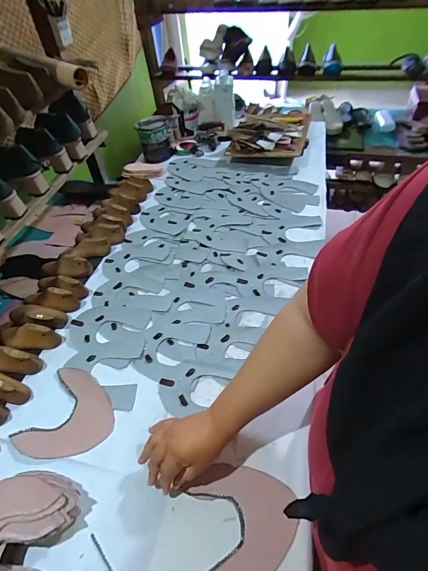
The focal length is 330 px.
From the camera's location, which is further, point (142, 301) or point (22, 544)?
point (142, 301)

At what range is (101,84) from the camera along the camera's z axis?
1.78 m

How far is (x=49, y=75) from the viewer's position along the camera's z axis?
2.903 feet

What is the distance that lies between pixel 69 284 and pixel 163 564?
0.58 metres

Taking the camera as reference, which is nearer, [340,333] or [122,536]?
[340,333]

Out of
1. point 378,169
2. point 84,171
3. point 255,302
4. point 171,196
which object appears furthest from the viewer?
point 378,169

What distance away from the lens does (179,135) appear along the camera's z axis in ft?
4.32

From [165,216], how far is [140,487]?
716mm

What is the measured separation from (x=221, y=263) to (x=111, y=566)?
0.62 m

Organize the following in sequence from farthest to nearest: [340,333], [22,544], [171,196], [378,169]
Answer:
[378,169]
[171,196]
[22,544]
[340,333]

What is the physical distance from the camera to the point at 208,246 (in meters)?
0.91

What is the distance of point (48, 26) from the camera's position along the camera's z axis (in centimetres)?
101.3

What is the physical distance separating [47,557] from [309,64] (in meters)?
1.80

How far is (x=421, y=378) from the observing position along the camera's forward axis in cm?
21.1

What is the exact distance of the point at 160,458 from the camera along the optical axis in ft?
1.64

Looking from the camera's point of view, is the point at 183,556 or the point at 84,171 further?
the point at 84,171

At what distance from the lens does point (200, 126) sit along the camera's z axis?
1.30 metres

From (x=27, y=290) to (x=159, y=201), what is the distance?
0.49 m

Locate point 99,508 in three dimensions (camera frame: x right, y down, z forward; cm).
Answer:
(-18.0, 35.2, 52.3)

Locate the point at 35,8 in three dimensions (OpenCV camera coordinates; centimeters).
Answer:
(-52.6, -81.3, 97.4)

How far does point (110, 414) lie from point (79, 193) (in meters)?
1.02

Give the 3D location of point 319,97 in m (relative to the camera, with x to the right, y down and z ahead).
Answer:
(0.549, -0.970, 1.715)

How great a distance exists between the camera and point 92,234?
0.92 meters
